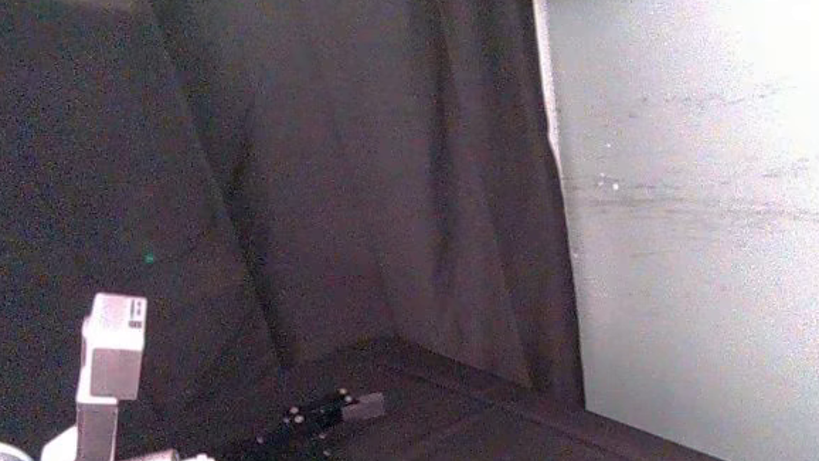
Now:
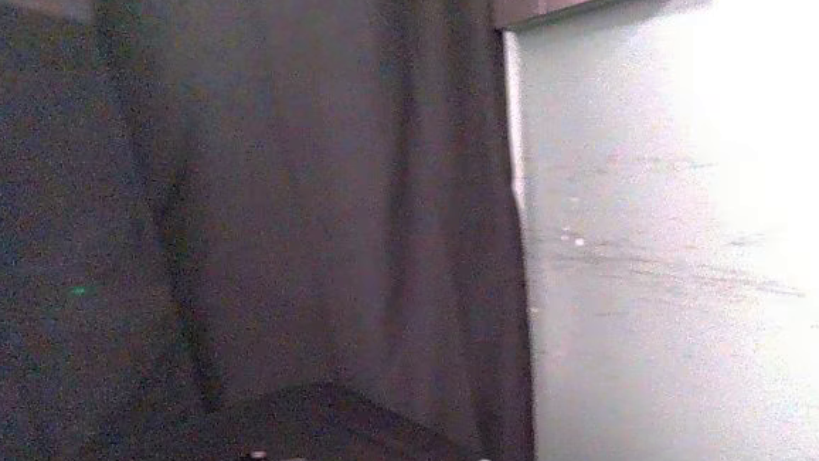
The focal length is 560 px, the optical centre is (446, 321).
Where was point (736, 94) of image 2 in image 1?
[763, 28]
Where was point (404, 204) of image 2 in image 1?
[446, 164]
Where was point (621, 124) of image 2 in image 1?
[651, 67]
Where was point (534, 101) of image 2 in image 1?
[565, 51]
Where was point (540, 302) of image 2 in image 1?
[580, 247]
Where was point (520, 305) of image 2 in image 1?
[562, 251]
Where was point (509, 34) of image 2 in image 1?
out of view
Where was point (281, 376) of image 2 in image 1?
[345, 332]
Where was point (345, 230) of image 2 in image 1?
[392, 193]
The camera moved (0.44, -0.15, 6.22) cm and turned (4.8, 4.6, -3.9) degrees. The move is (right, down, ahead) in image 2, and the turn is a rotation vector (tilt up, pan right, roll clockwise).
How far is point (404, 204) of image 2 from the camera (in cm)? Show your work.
In image 1: (446, 164)
Lens distortion: small
Without the rotation = (446, 164) rotated by (-4.8, -4.6, 3.9) degrees = (410, 212)
Disparity in y = 212 - 204 = 8 px, too small to triangulate
Depth by eye ≈ 81.0 cm
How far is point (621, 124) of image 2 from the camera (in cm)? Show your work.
In image 1: (651, 67)
Lens distortion: small
Without the rotation = (651, 67) rotated by (-4.8, -4.6, 3.9) degrees = (610, 139)
Disparity in y = 139 - 124 = 15 px
Pixels from centre = 139 - 321 = -182 px
Depth = (focal length * move down - pixels from centre * move ahead) / disparity = (560 * (-0.15) - (-182) * 6.22) / 15 = (-84 - (-1132.04)) / 15 = 1048.04 / 15 = 69.9 cm
